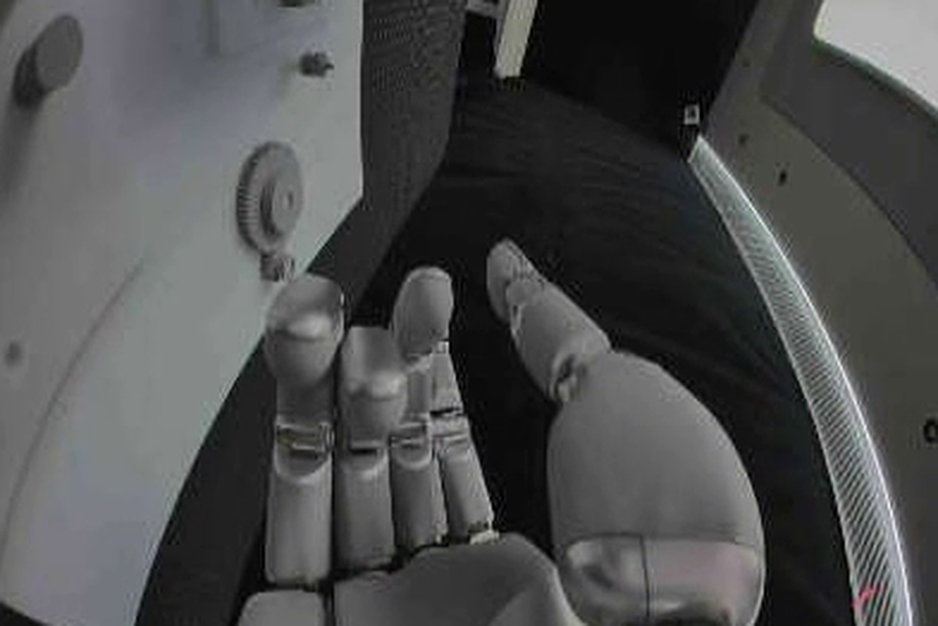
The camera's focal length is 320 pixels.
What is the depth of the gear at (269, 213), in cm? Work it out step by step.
Physical span: about 6.0 cm
Endpoints: (269, 146), (269, 254)
Apparent span = 254 - 146 = 108 px
Distance from the camera = focal length * physical span / apparent span = 320 * 6.0 / 108 = 17.8 cm
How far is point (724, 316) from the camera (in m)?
1.24
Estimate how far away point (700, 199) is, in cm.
197.7
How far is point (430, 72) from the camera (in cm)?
44.7
